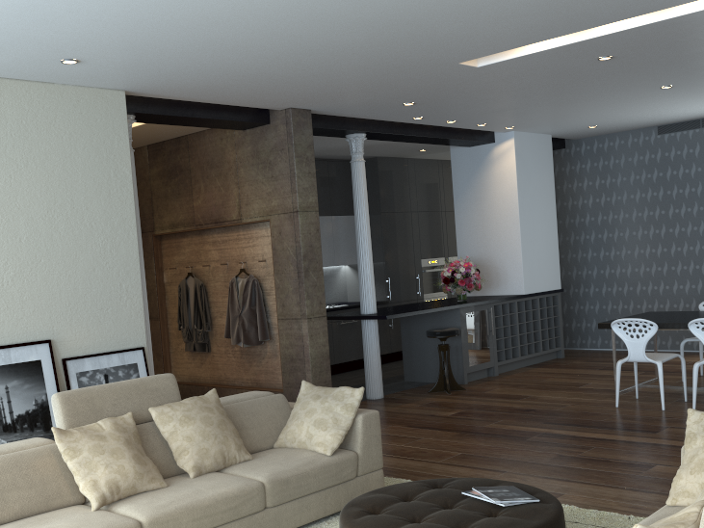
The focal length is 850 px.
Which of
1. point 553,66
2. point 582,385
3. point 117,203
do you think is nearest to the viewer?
point 117,203

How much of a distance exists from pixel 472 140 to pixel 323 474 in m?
6.57

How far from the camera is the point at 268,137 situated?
822 cm

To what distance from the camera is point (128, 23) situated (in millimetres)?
4941

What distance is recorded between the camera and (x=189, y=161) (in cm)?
908

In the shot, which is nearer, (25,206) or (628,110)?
(25,206)

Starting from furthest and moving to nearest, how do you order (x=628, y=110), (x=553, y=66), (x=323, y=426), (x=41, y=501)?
1. (x=628, y=110)
2. (x=553, y=66)
3. (x=323, y=426)
4. (x=41, y=501)

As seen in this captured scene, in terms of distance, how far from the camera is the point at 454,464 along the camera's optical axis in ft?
20.3

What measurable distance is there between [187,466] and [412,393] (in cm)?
506

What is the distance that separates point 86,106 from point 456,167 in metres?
6.07

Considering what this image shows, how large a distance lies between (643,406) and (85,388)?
529 centimetres

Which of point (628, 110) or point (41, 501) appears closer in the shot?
point (41, 501)

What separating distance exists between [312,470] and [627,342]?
4.03m

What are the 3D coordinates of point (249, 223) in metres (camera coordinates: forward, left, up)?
(8.48, 1.02, 0.41)

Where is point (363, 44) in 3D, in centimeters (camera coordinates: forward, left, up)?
(589, -8, 149)

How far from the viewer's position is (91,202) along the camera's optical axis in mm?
6414

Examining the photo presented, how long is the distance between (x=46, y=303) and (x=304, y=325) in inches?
104

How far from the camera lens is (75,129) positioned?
635 cm

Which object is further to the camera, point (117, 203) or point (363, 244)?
point (363, 244)

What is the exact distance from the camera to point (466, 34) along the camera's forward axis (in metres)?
5.84

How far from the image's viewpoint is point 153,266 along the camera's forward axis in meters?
9.64

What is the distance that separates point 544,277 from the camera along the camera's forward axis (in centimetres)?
1125

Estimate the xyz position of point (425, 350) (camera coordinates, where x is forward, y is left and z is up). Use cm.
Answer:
(1028, -88, -104)
